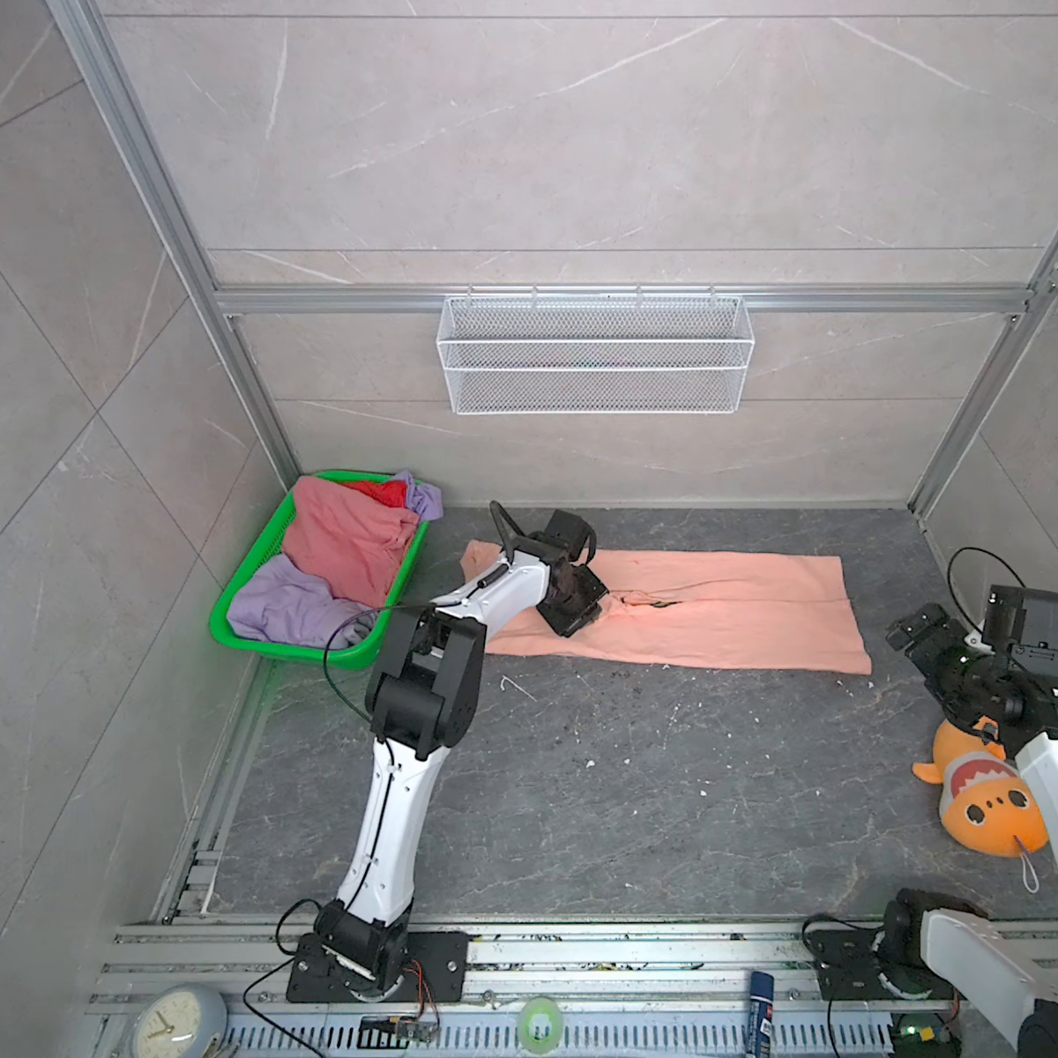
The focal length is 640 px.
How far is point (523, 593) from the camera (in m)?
0.739
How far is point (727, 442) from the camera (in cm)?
115.4
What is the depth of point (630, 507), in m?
1.232
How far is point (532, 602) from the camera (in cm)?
76.9
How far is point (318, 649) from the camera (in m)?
0.948
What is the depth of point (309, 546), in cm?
106.7
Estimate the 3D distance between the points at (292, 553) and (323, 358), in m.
0.321
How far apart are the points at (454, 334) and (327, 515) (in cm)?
37.8
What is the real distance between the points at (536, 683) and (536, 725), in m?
0.070
